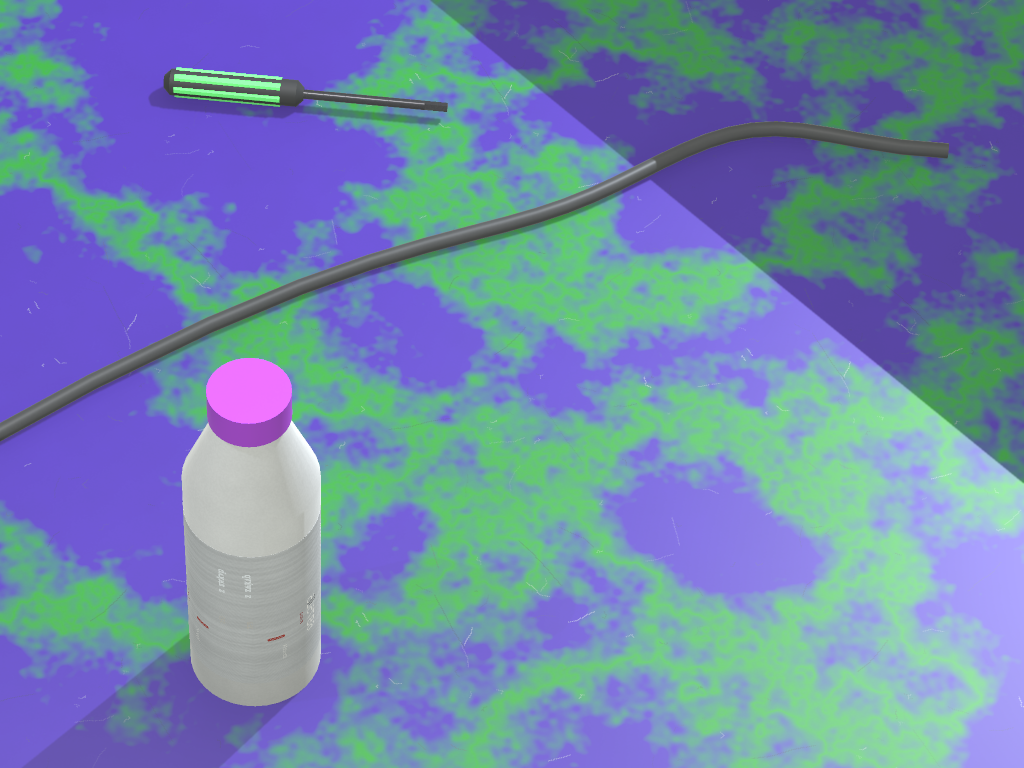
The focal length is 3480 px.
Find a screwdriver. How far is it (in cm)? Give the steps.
Location: (269, 90)
Edge pixels: (164, 81), (447, 107)
Span in pixels = √((447 - 164)² + (107 - 81)²) = 284 px
Real span ≈ 12.4 cm
Depth = focal length × real span / span in pixels = 3480 × 12.4 / 284 = 151.9 cm
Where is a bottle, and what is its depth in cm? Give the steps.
Location: (252, 540)
Edge pixels: (184, 532), (320, 532)
Span in pixels = 320 - 184 = 136 px
Real span ≈ 4.9 cm
Depth = focal length × real span / span in pixels = 3480 × 4.9 / 136 = 125.4 cm
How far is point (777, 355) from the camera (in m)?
1.44
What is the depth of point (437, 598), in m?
1.36
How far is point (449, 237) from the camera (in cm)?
147.0
